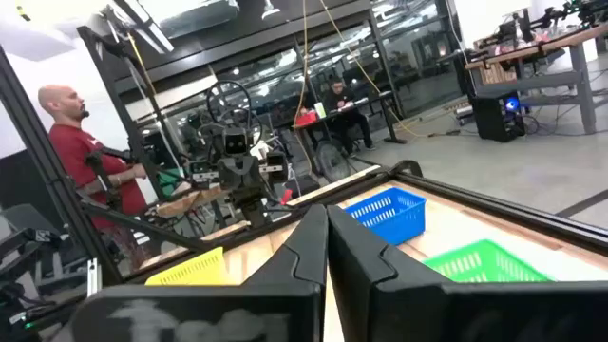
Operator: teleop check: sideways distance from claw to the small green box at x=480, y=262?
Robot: I need to move sideways to line up with the small green box, and the move is 19cm right.
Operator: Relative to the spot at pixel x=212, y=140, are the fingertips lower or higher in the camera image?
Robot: In the camera image, the fingertips appear lower than the spot at pixel x=212, y=140.
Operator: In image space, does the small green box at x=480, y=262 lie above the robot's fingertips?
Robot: No.
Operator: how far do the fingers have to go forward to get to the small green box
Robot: In the gripper's forward direction, the gap from the tips to the small green box measures 19cm.
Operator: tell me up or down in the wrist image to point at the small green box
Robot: In this camera frame, the fingers aim at the small green box once they move down.
